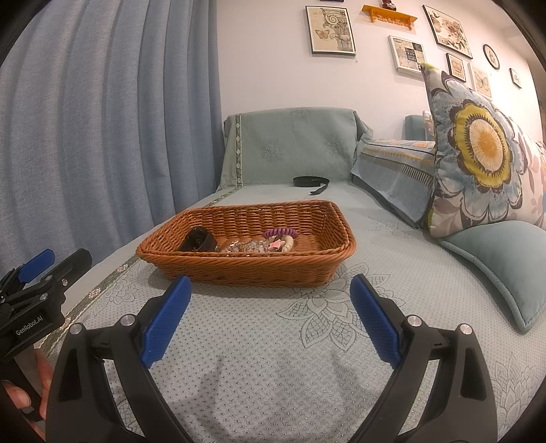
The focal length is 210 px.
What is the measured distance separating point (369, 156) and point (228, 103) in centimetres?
95.9

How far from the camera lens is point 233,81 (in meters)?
1.18

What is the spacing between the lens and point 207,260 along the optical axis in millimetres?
221

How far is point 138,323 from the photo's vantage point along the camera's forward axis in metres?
0.06

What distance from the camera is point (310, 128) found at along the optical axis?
42.73 inches

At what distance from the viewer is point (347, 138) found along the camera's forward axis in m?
1.06

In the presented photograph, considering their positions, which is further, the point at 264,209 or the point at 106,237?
the point at 106,237

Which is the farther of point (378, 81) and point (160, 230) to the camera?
point (378, 81)

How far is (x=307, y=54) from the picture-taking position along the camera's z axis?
1055 mm

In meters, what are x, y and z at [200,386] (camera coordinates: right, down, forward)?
(-0.060, 0.138, 0.127)

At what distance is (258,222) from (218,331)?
0.739 feet

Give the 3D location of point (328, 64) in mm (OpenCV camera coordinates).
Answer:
(369, -1030, 1063)

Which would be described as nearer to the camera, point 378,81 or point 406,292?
point 406,292

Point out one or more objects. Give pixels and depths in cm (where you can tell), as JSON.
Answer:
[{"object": "flowered pillow", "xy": [478, 150]}, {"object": "black watch", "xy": [199, 240]}, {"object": "purple spiral hair tie", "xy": [281, 233]}, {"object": "teal cushion", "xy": [502, 259]}, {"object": "black strap", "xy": [311, 182], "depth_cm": 101.2}, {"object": "brown wicker basket", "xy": [253, 271], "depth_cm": 23.5}]

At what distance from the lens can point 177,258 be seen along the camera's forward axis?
0.22 m

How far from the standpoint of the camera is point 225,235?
393 mm

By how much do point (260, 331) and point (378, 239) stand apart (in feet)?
0.94

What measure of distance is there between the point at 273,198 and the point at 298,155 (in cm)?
47.1
